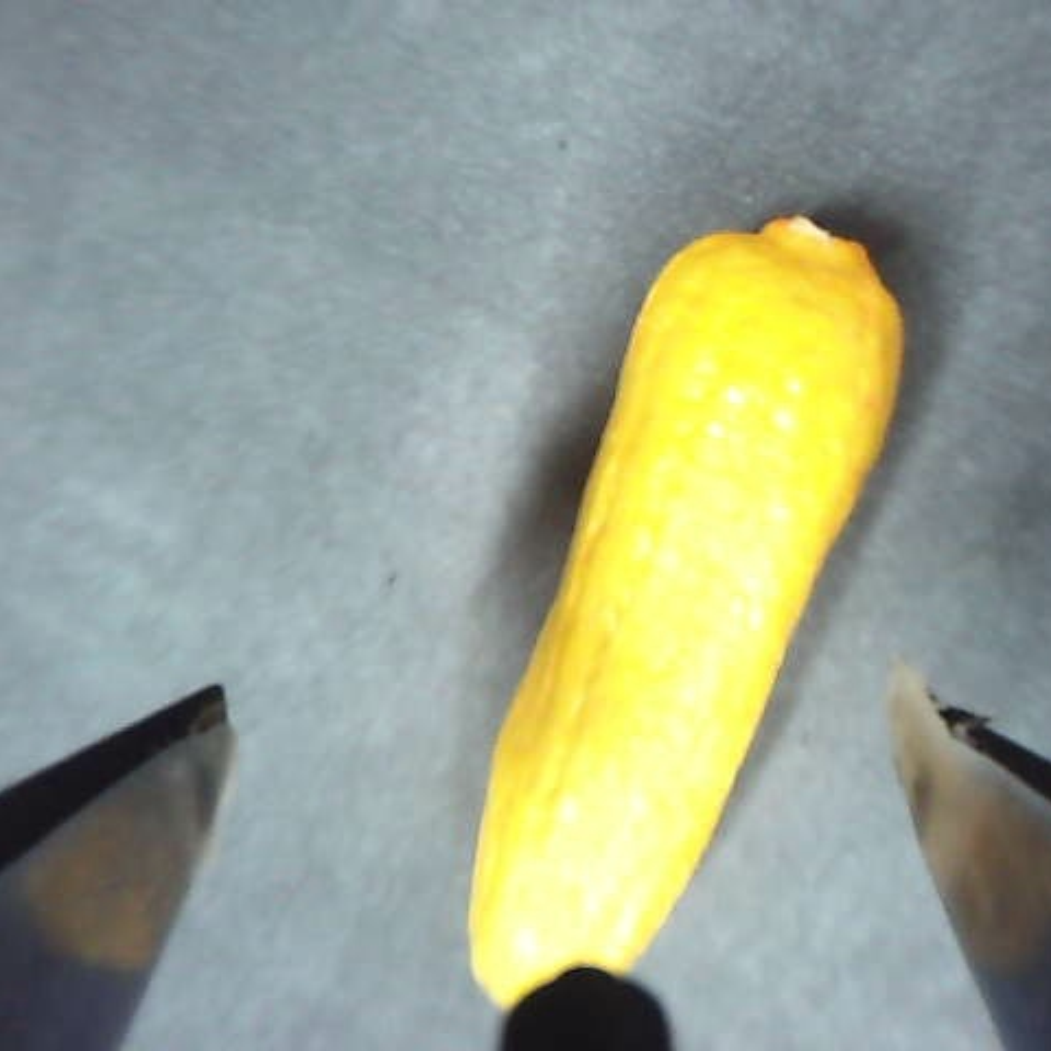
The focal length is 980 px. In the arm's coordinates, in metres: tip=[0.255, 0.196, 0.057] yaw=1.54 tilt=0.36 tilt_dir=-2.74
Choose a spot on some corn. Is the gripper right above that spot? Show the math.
Corn: pixel (697, 590)
Going straight down, the gripper lands at: (576, 703)
Offset right in the image ≈ 0.016 m
Offset up in the image ≈ 0.017 m
Image right, in the arm's axes = (cos(yaw), sin(yaw)) = (cos(1.54), sin(1.54)) = (0.031, 1.000)
Image up, in the arm's axes = (-sin(yaw), cos(yaw)) = (-1.000, 0.031)
Move = offset right × image right + offset up × image up = 0.016 × (0.031, 1.000) + 0.017 × (-1.000, 0.031) = (-0.017, 0.017) m
Target = tip + move = (0.255, 0.196) + (-0.017, 0.017) = (0.238, 0.213) m
Distance to move = √((-0.017)² + 0.017²) = 0.024 m
Lined up (within 0.02 m)? 0.024 ≥ 0.02, so no
